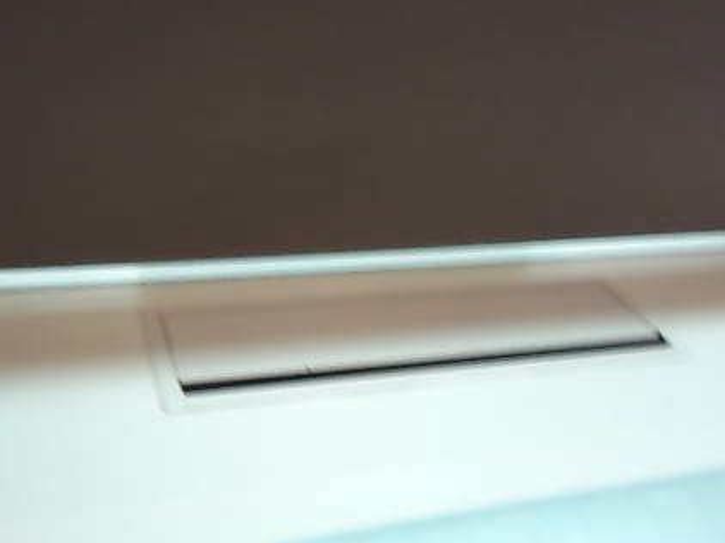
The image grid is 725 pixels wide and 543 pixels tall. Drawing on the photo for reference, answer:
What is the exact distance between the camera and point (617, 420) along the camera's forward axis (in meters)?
0.520

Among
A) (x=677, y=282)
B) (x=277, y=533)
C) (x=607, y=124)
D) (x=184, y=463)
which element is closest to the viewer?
(x=277, y=533)

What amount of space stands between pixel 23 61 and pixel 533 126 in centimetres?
36.5

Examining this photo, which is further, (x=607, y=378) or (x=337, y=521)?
(x=607, y=378)

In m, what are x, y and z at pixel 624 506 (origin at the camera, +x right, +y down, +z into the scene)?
(0.138, 0.124, 0.417)

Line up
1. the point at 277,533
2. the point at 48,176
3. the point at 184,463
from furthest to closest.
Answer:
the point at 48,176 → the point at 184,463 → the point at 277,533

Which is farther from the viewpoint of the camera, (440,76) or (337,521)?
(440,76)

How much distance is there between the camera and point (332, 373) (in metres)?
0.519

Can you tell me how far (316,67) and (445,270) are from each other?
227 mm

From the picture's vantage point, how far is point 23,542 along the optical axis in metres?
0.359

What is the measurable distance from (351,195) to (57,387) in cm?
25.7

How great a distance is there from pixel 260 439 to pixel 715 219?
508 mm

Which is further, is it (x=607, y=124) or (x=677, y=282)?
(x=677, y=282)

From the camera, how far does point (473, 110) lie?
0.589 meters

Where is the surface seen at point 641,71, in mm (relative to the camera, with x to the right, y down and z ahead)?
(208, -149, 620)

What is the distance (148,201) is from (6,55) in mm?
130

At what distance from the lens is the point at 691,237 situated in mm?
782

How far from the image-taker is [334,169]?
0.577 metres

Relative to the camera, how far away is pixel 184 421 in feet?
1.487

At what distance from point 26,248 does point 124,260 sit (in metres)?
0.068

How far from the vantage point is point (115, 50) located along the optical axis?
1.553 feet

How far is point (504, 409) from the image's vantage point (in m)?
0.512

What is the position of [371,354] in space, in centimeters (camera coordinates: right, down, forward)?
(0.7, 5.8, 54.5)
